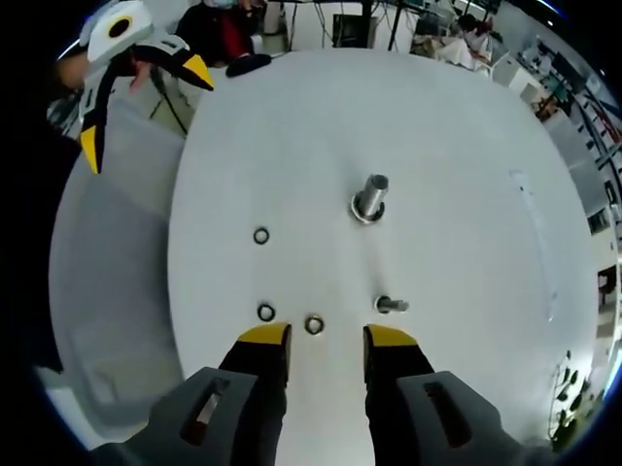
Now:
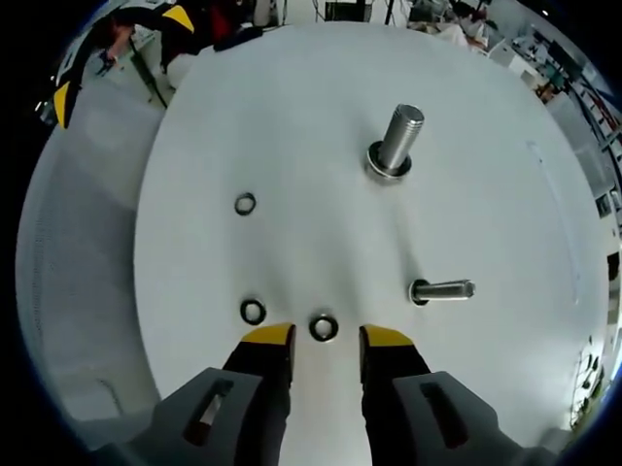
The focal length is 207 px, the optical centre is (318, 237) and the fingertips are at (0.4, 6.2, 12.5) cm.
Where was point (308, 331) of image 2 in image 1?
[304, 327]
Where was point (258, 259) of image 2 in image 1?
[270, 277]
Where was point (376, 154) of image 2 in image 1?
[357, 203]
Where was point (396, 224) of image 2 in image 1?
[370, 256]
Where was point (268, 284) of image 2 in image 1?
[278, 295]
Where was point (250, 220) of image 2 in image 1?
[264, 248]
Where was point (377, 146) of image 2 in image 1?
[358, 199]
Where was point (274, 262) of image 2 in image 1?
[282, 279]
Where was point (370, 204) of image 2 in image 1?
[352, 240]
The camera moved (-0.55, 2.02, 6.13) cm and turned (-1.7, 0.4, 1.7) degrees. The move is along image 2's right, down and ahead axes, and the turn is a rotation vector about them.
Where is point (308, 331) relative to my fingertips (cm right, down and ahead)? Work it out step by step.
Match in image 1: (304, 327)
Lens distortion: too large to triangulate
Estimated depth ~ 12.4 cm
Right of the camera ~ -0.6 cm
Down from the camera ~ 6.1 cm
From the fingertips = (right, down, depth) - fingertips = (-0.6, 6.1, 12.4) - (0.4, 6.2, 12.5) = (-1.0, -0.1, -0.1) cm
Between the fingers? yes
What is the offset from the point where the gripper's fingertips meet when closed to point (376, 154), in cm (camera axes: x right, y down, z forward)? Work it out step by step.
Match in image 1: (357, 203)
Lens distortion: too large to triangulate
Estimated depth ~ 14.1 cm
Right of the camera ~ 4.3 cm
Down from the camera ~ -6.1 cm
From the fingertips = (right, down, depth) - fingertips = (4.3, -6.1, 14.1) - (0.4, 6.2, 12.5) = (3.9, -12.3, 1.6) cm
Between the fingers? no
